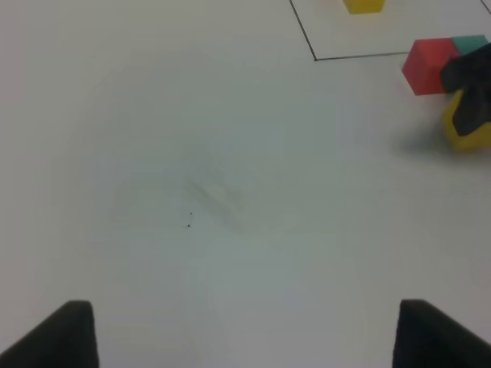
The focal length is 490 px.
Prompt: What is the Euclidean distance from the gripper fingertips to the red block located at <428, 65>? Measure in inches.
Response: Something like 16.8 in.

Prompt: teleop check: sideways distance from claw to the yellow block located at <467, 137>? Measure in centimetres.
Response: It's 21.1 cm to the right.

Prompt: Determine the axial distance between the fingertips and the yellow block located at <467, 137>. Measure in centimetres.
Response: 33.8 cm forward.

